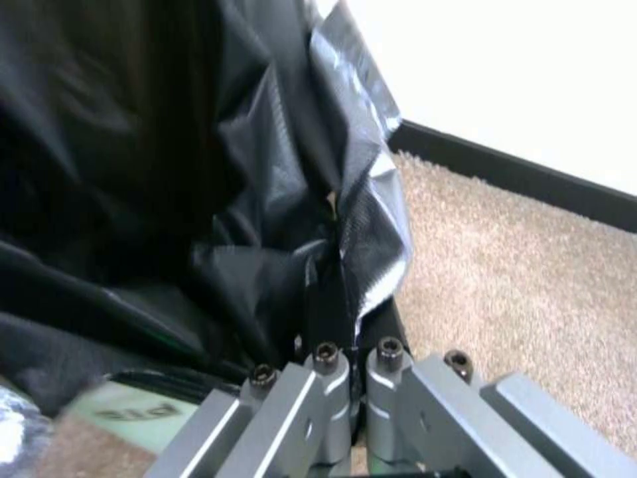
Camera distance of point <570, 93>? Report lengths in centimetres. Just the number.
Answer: 42.1
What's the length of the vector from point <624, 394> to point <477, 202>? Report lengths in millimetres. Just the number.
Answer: 257
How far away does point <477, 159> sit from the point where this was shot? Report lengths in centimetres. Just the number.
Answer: 51.7
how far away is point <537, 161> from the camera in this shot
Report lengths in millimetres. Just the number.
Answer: 494
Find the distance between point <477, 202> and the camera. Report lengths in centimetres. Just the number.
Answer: 51.3
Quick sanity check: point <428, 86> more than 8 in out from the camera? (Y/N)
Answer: Y
